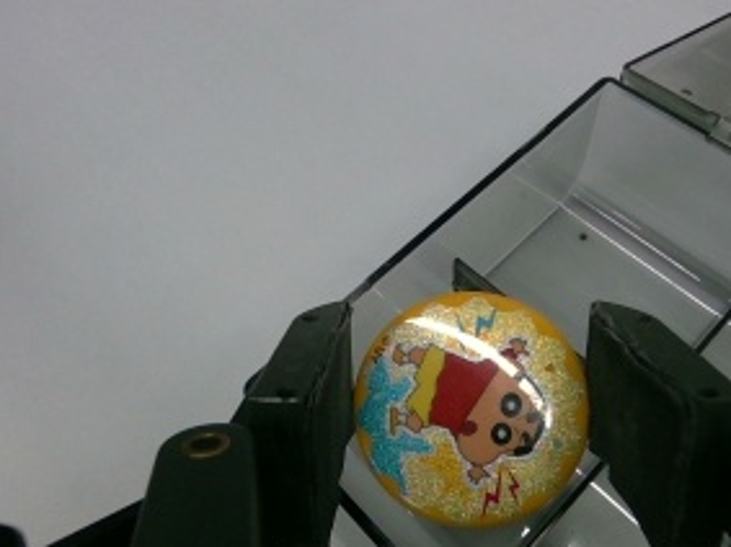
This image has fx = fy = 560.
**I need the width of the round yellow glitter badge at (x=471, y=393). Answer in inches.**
1.5 inches

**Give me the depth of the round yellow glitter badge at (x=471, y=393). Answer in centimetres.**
9.1 centimetres

